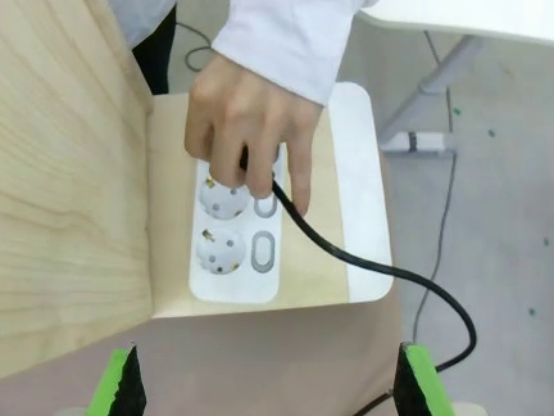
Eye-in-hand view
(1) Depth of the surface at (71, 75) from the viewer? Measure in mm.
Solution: Somewhere near 205 mm.
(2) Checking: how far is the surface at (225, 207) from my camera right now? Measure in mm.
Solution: I'd estimate 351 mm.
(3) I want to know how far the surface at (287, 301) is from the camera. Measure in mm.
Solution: I'd estimate 387 mm.
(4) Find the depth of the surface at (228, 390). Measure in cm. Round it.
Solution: 42 cm.
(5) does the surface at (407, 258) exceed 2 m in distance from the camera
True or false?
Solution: False.
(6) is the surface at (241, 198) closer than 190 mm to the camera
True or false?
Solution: False.
